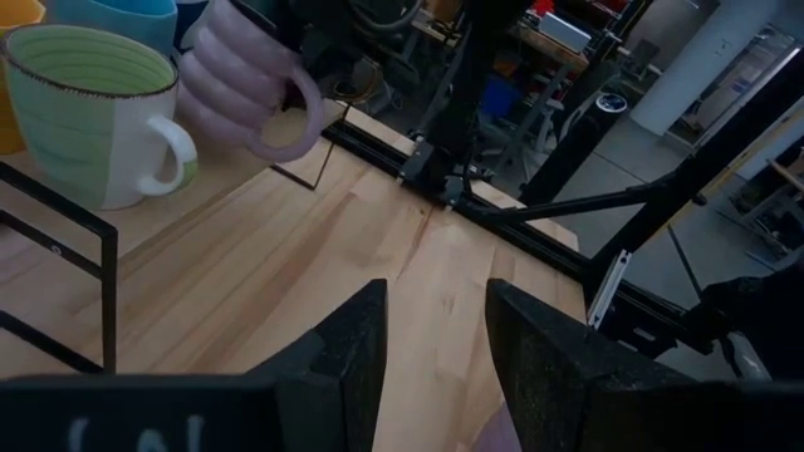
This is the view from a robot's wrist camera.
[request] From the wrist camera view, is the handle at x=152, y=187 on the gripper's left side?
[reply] Yep
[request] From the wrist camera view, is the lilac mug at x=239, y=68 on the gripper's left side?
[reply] Yep
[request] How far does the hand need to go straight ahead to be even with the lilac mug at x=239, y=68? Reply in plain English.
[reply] The approach depth from the fingertips to the lilac mug at x=239, y=68 is about 24.9 centimetres.
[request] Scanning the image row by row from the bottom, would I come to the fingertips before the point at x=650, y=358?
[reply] Nope.
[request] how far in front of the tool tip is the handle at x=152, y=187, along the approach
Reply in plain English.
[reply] The handle at x=152, y=187 lies ahead of the gripper tips, along the gripper axis, by 17.9 centimetres.
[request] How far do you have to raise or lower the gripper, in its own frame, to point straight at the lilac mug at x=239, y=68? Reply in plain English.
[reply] In the end effector's frame, the vertical correction needed to align with the lilac mug at x=239, y=68 is 6.6 centimetres up.
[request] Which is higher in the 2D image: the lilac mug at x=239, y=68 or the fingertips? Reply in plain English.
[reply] The lilac mug at x=239, y=68 is higher in the 2D image.
